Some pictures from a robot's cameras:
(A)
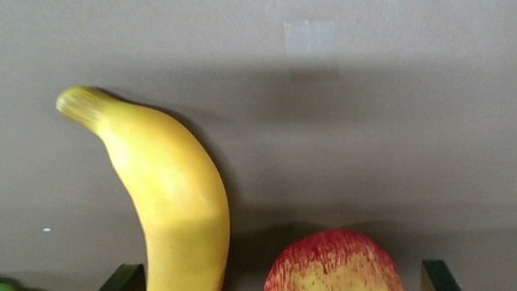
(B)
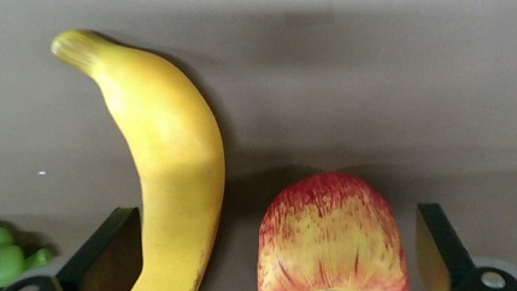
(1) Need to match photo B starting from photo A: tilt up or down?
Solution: down
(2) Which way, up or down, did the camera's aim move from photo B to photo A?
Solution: up
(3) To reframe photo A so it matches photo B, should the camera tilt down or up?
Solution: down
